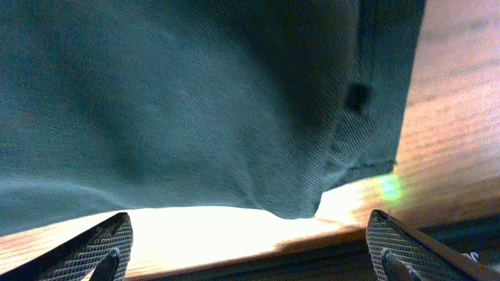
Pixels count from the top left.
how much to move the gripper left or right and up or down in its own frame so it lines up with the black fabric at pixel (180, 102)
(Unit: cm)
Left by 2.6 centimetres and up by 4.4 centimetres
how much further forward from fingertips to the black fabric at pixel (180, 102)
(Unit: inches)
0.9 inches
